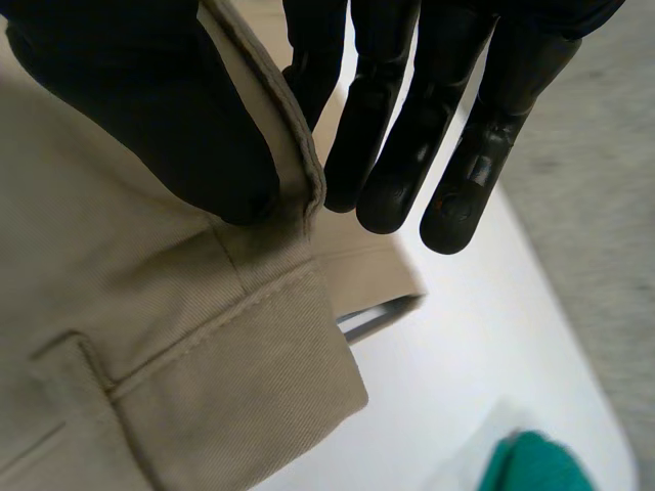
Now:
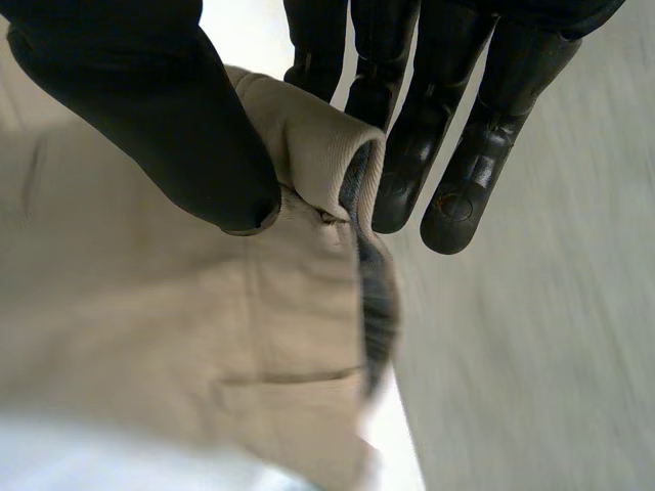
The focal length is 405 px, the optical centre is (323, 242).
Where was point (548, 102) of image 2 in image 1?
out of view
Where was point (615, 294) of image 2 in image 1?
out of view
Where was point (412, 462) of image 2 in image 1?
[604, 416]
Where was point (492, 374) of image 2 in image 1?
out of view
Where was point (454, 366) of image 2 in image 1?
[642, 309]
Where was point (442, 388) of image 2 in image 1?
[628, 334]
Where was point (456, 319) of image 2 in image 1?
[637, 257]
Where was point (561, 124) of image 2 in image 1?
out of view
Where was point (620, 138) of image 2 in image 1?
out of view
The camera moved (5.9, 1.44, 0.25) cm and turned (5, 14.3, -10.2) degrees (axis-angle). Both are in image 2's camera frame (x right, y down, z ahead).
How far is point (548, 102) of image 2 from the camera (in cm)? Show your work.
In image 1: out of view, so can't triangulate
Depth ≈ 52.8 cm
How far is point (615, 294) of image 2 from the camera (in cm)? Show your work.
In image 1: out of view, so can't triangulate
Depth ≈ 50.4 cm
